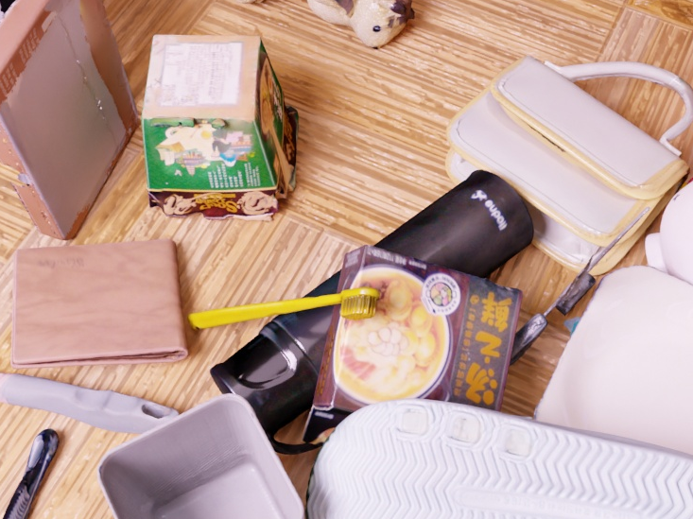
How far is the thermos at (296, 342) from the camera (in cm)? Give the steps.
Edge pixels: (259, 421), (510, 187)
Physical span across the view ≈ 24.0 cm
Span in pixels = √((510 − 259)² + (421 − 187)²) = 343 px
Focal length ≈ 870 px
Distance = focal length × physical span ÷ span in pixels = 870 × 24.0 ÷ 343 = 60.9 cm
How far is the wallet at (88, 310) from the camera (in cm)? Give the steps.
Edge pixels: (12, 316), (185, 316)
Physical span across the view ≈ 12.1 cm
Span in pixels = 185 − 12 = 173 px
Distance = focal length × physical span ÷ span in pixels = 870 × 12.1 ÷ 173 = 60.8 cm
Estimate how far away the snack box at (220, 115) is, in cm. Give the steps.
Edge pixels: (219, 36), (219, 217)
Physical span across the view ≈ 13.6 cm
Span in pixels = 217 − 36 = 181 px
Distance = focal length × physical span ÷ span in pixels = 870 × 13.6 ÷ 181 = 65.4 cm
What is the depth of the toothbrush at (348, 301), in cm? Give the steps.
Edge pixels: (189, 314), (376, 302)
Physical span across the view ≈ 12.0 cm
Span in pixels = √((376 − 189)² + (314 − 302)²) = 187 px
Distance = focal length × physical span ÷ span in pixels = 870 × 12.0 ÷ 187 = 55.8 cm
